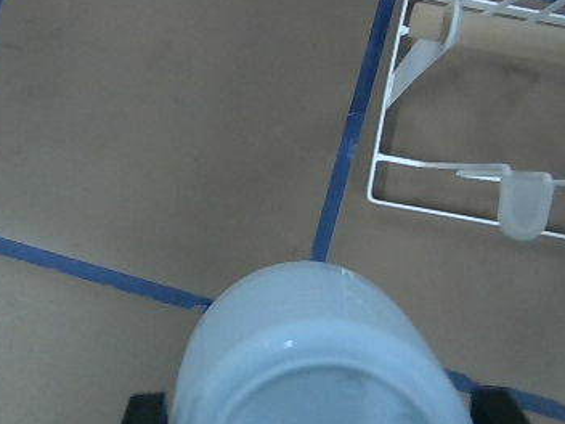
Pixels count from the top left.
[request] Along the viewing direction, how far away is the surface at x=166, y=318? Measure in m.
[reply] About 0.453 m from the camera.
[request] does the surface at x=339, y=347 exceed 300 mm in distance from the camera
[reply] No.
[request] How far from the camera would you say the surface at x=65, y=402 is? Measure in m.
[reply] Close to 0.453 m.
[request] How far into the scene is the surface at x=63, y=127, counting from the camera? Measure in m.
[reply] Depth: 0.455 m.
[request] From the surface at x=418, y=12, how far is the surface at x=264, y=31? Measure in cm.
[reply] Somewhere around 18.9 cm.
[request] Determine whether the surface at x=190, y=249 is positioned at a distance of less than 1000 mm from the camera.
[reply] Yes.
